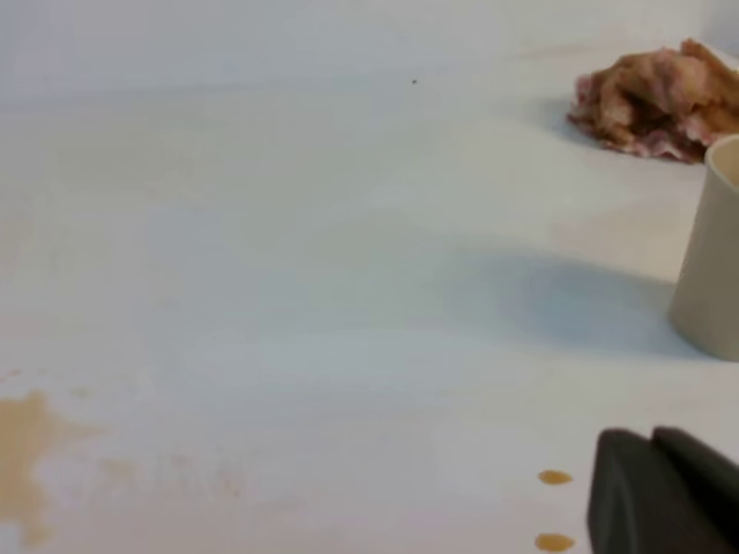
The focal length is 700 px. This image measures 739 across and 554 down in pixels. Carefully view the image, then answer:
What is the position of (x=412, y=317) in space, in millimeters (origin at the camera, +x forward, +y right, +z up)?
(367, 29, -11)

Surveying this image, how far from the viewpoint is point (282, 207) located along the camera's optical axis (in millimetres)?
439

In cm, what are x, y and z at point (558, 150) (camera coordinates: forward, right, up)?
(51.0, 14.5, 10.6)

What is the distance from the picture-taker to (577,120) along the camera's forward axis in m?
0.538

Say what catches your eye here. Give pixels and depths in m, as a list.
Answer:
- beige cup [714, 248]: 0.329 m
- rag [658, 102]: 0.496 m

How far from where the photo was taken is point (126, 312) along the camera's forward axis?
0.361 meters

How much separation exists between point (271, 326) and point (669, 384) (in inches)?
7.71

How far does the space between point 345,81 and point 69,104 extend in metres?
0.212

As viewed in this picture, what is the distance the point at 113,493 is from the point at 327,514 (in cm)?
8.5

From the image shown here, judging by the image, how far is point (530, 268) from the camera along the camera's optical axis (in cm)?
40.4

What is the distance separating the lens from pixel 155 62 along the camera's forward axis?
0.534 metres

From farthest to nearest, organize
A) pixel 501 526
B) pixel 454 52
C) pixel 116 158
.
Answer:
pixel 454 52 → pixel 116 158 → pixel 501 526

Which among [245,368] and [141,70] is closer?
[245,368]

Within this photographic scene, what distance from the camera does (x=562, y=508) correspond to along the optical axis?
0.936ft

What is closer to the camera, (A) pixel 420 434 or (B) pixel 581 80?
(A) pixel 420 434

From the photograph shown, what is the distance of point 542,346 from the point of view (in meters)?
0.356

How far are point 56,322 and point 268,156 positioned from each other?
0.192 metres

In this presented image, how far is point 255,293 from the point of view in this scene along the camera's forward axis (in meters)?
0.376
